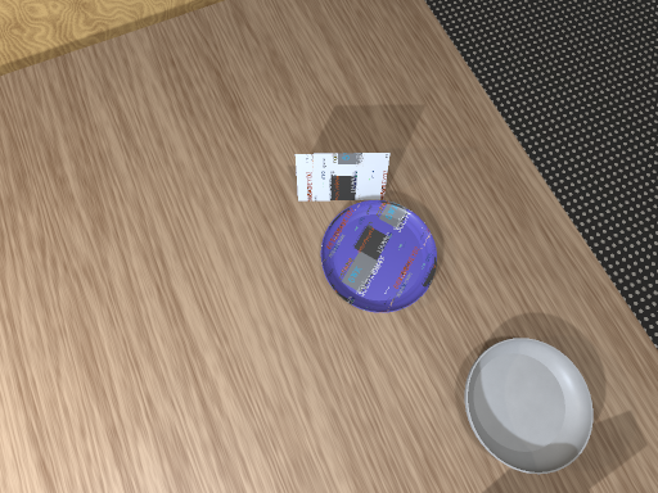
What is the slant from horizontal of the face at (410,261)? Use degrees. 0 degrees.
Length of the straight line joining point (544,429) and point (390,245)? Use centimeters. 26.9 centimetres.
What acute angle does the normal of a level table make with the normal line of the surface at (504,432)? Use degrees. 0 degrees.
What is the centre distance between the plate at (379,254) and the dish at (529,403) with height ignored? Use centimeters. 23.0 centimetres.
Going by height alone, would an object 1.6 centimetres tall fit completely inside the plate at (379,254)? No.
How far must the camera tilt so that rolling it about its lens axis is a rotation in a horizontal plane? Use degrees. 16 degrees.
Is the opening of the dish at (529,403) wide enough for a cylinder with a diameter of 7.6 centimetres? Yes.
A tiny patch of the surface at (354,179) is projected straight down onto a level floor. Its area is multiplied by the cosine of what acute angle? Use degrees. 62 degrees.
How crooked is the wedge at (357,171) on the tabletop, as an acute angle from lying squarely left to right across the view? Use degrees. 2 degrees.
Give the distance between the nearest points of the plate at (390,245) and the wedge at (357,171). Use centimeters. 1.1 centimetres.
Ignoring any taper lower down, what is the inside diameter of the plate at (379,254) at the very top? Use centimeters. 14.1 centimetres.
